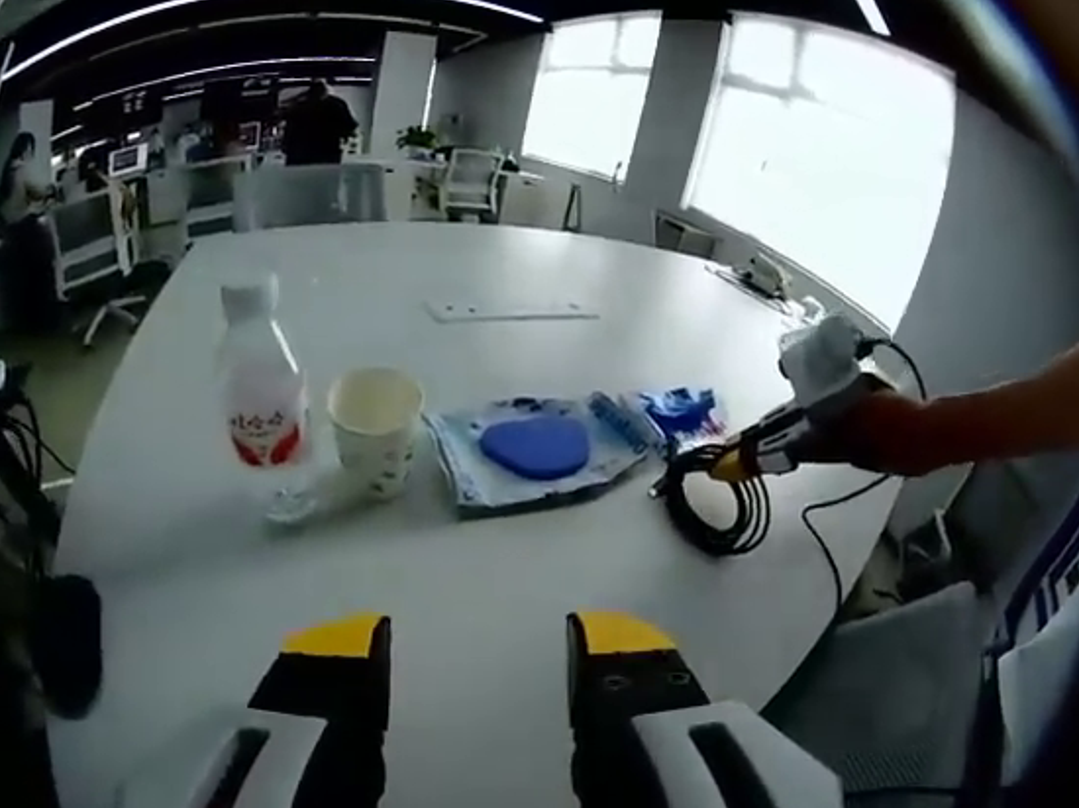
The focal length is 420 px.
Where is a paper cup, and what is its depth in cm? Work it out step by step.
Position in the image: (373, 401)
Edges: (375, 369), (375, 497)
Span in pixels = 497 − 369 = 128 px
True span ≈ 9.5 cm
Depth = focal length × true span ÷ span in pixels = 420 × 9.5 ÷ 128 = 31.2 cm
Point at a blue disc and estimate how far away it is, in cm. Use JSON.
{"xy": [538, 448], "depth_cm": 37.3}
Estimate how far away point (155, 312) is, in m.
0.485
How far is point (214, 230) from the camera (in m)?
1.828
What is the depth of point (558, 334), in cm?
58.6
